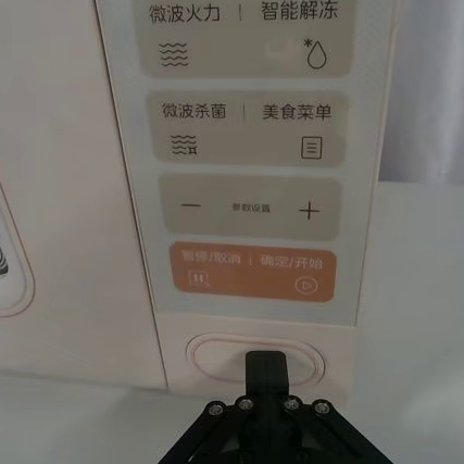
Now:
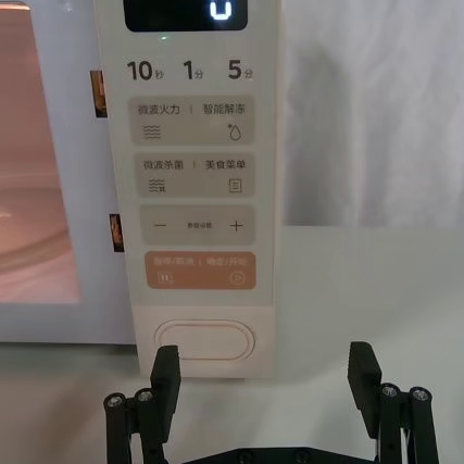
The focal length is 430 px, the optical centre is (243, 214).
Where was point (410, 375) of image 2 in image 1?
out of view
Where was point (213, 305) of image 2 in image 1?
[268, 319]
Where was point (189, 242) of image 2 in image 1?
[235, 232]
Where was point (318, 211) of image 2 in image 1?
[397, 161]
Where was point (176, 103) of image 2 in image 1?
[214, 2]
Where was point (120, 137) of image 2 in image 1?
[122, 64]
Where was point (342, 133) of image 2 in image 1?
[437, 63]
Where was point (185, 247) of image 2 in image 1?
[228, 238]
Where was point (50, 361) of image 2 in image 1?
hidden
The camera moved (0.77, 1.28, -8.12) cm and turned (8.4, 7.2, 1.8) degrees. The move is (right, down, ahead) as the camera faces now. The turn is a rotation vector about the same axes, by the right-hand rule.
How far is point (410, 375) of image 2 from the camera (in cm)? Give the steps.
Same point in image 1: out of view, so can't triangulate
Estimated depth ≈ 27.8 cm
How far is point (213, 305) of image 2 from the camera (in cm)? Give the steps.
Same point in image 1: (268, 319)
Lens distortion: small
With the camera's turn undone = (268, 319) rotated by (-8.4, -7.2, -1.8) degrees = (218, 389)
Shift in y = 389 − 305 = 84 px
Pixels from centre = 389 − 214 = 175 px
Depth = (focal length × move down − pixels from centre × move ahead) / shift = (430 × 1.28 − 175 × (-8.12)) / 84 = (550.4 − (-1421)) / 84 = 1971.4 / 84 = 23.5 cm
